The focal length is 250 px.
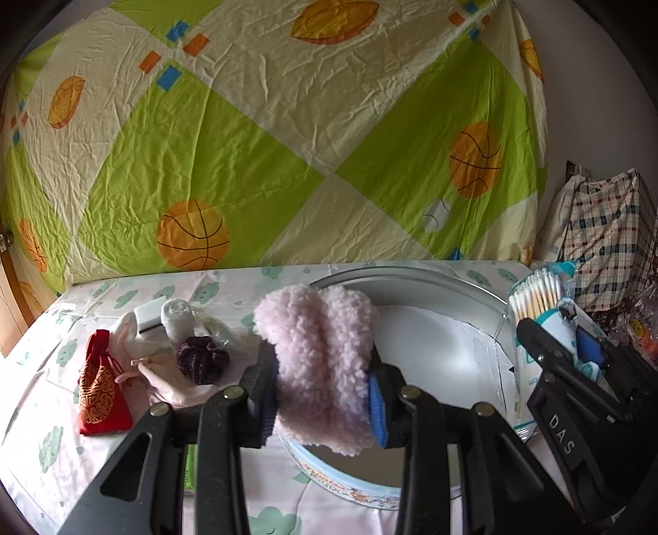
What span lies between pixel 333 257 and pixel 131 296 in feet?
1.369

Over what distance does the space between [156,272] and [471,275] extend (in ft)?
2.096

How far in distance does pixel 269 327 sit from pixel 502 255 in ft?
1.962

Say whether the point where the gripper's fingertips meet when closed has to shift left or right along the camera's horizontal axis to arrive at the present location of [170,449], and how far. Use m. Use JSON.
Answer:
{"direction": "left", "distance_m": 0.044}

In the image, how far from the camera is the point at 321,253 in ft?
1.573

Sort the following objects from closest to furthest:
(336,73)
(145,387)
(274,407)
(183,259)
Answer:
(274,407), (145,387), (336,73), (183,259)

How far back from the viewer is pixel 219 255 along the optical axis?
1.466 ft

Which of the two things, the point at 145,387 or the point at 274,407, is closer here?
the point at 274,407

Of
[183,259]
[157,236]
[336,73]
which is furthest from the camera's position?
[183,259]

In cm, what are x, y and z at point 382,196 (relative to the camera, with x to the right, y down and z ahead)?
(11.0, -15.3, 42.9)

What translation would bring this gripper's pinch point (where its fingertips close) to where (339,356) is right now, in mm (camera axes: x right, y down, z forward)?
(7, -6, -36)

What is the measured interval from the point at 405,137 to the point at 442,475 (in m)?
0.453

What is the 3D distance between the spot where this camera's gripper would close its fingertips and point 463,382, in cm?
18.6

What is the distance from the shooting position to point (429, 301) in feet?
1.059

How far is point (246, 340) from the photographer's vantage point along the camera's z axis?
0.983ft

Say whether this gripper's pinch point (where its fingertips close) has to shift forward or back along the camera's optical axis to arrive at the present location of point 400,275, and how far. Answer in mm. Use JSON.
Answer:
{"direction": "forward", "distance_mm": 192}

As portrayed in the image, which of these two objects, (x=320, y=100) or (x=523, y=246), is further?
(x=523, y=246)

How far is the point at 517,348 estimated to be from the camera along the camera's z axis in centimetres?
13.8

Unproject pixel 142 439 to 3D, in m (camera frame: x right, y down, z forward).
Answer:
(-0.053, 0.047, 0.049)

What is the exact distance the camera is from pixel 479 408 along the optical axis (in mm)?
63

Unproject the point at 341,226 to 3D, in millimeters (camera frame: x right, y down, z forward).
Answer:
(37, -100, 453)

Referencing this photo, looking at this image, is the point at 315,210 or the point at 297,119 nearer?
the point at 297,119

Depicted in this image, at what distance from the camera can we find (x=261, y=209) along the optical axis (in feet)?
1.321

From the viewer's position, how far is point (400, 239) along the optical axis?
46.9 centimetres

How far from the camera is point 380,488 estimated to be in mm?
96

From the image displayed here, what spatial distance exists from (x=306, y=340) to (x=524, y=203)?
56.9 cm

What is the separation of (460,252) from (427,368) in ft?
1.141
